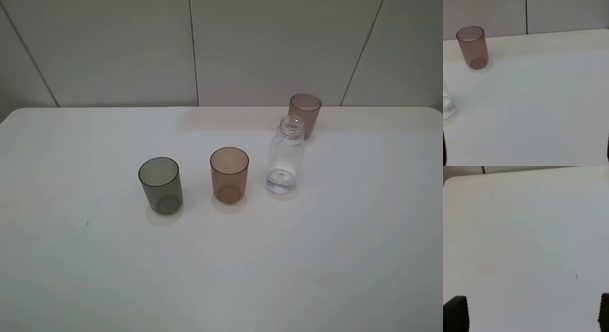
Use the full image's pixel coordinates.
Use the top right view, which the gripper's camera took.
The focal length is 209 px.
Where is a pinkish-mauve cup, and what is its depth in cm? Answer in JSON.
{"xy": [473, 47], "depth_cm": 53.4}
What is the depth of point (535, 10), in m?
0.65
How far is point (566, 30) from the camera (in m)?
0.70
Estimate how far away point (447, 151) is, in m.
0.41
